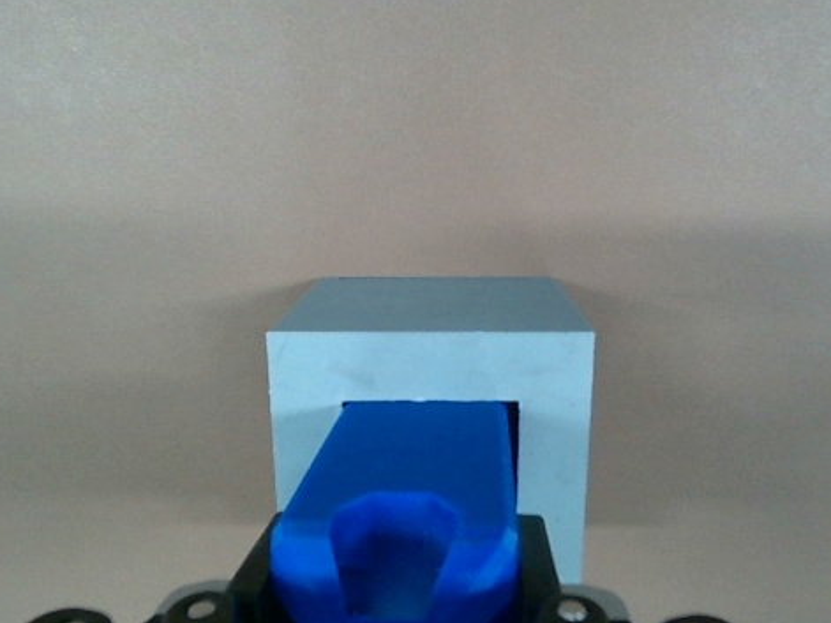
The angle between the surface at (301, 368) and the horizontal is 1°.
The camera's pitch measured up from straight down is 14°.
